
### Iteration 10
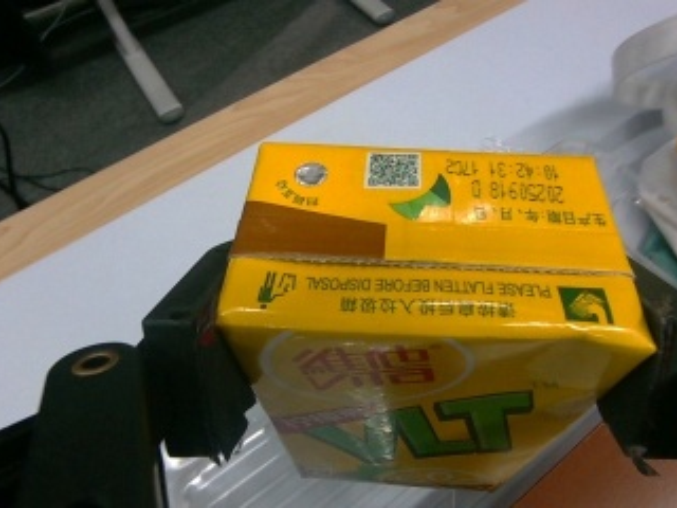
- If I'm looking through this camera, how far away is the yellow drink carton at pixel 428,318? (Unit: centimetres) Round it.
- 7 cm.
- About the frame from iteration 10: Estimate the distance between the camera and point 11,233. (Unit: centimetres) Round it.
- 36 cm.

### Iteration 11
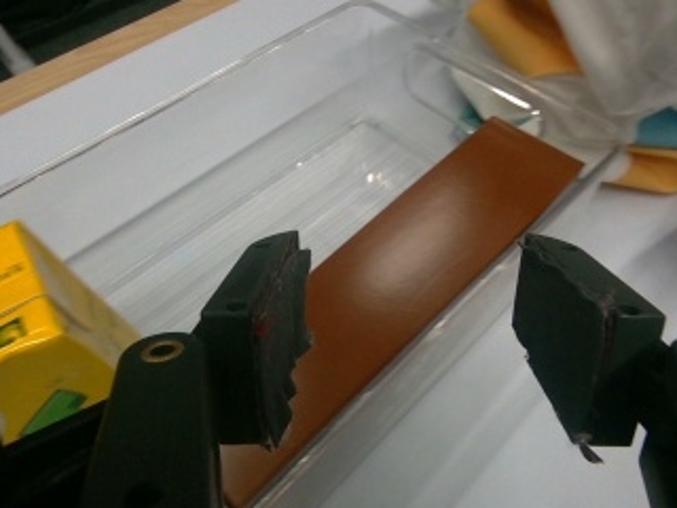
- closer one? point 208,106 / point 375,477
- Point 375,477.
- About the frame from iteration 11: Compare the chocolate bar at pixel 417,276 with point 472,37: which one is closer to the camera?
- The chocolate bar at pixel 417,276.
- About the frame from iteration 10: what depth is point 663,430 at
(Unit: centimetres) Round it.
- 7 cm.

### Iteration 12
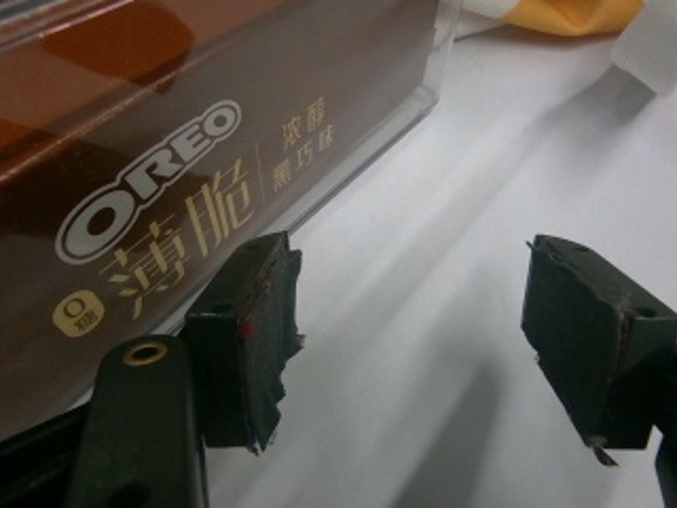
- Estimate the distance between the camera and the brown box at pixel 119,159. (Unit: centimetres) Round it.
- 8 cm.
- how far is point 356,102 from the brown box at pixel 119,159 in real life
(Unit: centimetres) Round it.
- 7 cm.
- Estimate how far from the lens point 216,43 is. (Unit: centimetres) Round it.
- 8 cm.

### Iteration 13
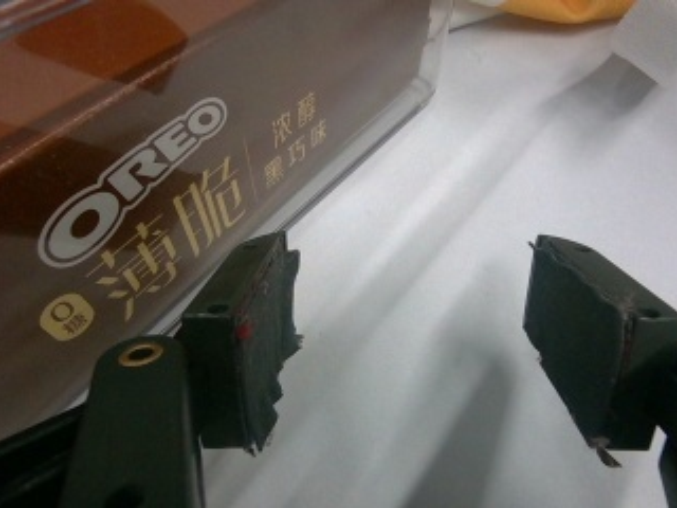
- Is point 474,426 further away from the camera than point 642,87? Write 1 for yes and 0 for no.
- 0
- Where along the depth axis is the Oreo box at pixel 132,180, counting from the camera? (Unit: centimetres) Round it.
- 8 cm.
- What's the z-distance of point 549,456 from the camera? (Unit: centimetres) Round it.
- 10 cm.

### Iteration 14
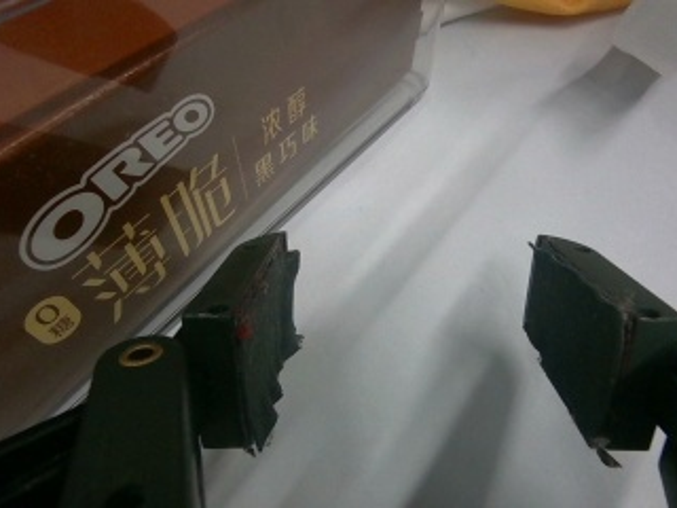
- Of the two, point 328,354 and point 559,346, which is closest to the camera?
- Point 559,346.
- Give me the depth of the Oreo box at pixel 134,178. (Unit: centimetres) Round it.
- 8 cm.
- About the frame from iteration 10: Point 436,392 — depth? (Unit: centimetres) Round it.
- 9 cm.
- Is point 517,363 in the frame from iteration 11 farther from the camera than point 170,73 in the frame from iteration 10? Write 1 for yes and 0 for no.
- 0
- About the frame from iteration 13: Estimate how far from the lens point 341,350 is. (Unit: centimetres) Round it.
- 11 cm.
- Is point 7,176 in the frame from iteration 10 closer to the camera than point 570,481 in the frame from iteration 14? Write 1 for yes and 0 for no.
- 0
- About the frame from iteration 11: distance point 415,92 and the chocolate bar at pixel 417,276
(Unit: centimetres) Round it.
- 20 cm.
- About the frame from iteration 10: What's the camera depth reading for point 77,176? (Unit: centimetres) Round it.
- 128 cm.
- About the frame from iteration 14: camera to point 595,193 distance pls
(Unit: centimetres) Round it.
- 14 cm.
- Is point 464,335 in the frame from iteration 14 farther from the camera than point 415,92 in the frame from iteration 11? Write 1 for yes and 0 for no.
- 0
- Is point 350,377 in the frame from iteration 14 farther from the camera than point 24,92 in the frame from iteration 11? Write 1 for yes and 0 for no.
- 0
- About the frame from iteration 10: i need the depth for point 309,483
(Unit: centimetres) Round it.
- 22 cm.
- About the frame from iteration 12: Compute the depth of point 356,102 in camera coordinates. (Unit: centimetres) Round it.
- 13 cm.
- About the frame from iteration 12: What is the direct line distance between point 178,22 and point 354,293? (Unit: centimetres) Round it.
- 8 cm.
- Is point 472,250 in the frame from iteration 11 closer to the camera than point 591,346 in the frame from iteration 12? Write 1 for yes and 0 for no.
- 0
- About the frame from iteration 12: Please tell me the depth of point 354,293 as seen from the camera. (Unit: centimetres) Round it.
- 13 cm.
